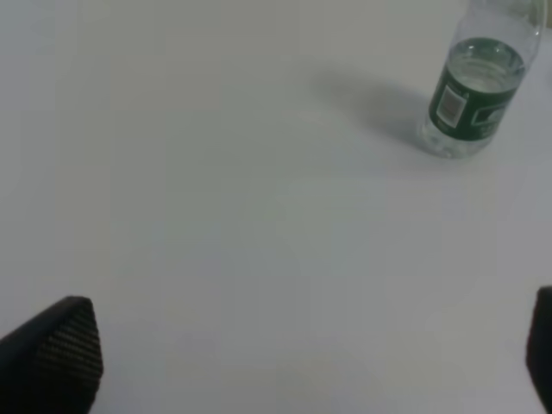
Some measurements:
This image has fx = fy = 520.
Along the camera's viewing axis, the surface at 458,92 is 36.7 centimetres out.
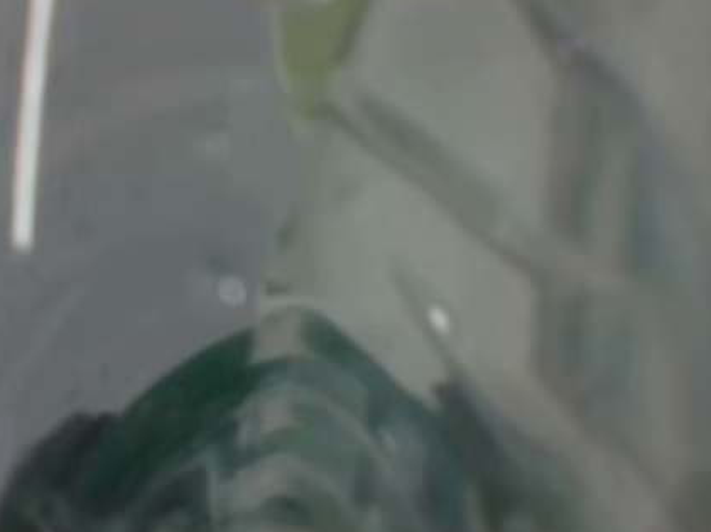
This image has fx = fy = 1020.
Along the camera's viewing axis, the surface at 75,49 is 27.3 centimetres out.
